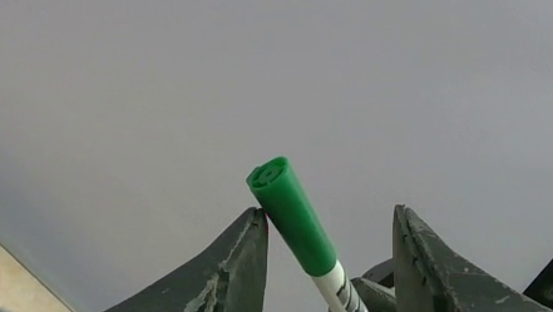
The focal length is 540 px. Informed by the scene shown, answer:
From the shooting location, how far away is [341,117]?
764mm

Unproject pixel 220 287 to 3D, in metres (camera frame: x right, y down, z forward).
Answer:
(-0.010, 0.024, 0.099)

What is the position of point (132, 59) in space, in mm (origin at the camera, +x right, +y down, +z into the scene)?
(-199, -135, 776)

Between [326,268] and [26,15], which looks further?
[26,15]

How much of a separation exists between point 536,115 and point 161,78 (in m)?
0.534

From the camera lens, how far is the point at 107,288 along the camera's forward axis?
2.762ft

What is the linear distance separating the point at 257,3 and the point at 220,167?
23.7 cm

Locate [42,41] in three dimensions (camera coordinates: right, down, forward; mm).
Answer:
(-324, -160, 783)

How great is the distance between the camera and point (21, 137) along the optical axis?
81.1 cm

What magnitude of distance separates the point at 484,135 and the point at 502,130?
2.6 centimetres

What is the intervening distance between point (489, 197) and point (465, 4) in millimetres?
278

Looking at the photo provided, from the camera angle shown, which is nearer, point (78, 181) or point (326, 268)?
point (326, 268)

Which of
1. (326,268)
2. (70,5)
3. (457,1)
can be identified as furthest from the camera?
(70,5)

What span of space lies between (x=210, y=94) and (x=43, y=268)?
0.367m

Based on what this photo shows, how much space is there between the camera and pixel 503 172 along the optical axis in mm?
757

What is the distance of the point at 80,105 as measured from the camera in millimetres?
795

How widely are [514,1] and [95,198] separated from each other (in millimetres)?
658

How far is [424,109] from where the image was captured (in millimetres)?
751

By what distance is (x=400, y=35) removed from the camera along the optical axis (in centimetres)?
73.6

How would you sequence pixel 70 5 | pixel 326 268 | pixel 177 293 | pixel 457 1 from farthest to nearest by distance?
pixel 70 5, pixel 457 1, pixel 326 268, pixel 177 293

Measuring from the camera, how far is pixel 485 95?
74.0cm

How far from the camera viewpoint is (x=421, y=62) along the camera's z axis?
739mm

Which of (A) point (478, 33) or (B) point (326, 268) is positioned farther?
(A) point (478, 33)
